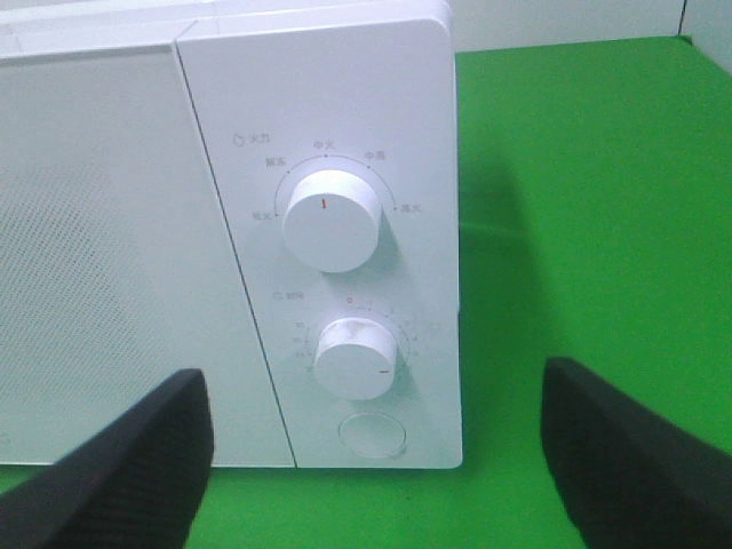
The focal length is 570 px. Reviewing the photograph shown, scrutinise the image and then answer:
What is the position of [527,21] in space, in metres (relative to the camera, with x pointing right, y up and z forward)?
(0.247, 0.356, 0.882)

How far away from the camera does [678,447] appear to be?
3.44 inches

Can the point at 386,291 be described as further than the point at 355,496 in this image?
No

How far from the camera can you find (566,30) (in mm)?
891

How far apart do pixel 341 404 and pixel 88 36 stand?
195mm

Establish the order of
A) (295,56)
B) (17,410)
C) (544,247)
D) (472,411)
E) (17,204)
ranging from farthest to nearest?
(544,247)
(472,411)
(17,410)
(17,204)
(295,56)

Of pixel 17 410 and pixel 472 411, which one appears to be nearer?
pixel 17 410

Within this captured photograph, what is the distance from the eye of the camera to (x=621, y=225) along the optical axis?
1.720 feet

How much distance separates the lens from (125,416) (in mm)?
97

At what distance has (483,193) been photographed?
583 mm

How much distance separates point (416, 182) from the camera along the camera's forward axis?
214mm

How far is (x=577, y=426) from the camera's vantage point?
4.22 inches

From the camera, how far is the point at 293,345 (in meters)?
0.266

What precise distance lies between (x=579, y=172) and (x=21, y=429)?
21.19 inches

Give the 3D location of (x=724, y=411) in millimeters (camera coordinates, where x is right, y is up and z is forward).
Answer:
(219, -97, 354)

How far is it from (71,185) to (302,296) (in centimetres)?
10.1

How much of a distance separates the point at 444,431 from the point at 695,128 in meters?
0.564
